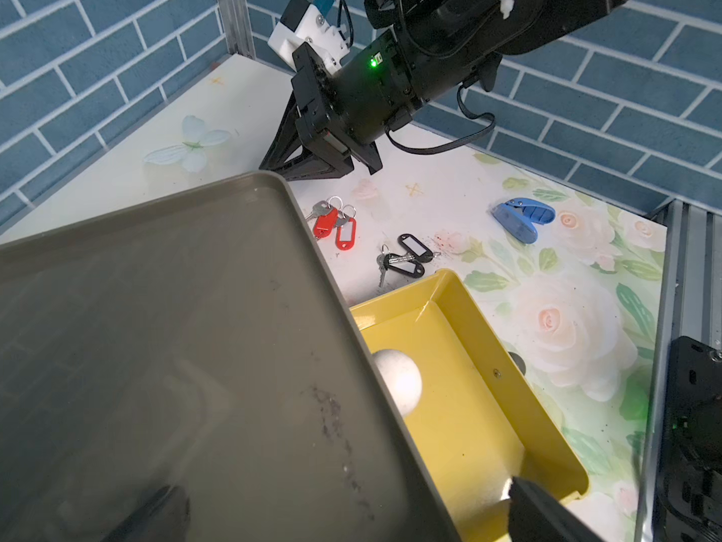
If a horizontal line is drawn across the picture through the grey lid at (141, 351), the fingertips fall below it.
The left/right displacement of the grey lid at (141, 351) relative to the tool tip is 3in left.
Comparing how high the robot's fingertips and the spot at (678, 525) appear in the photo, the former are higher.
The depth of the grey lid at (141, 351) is 5in.
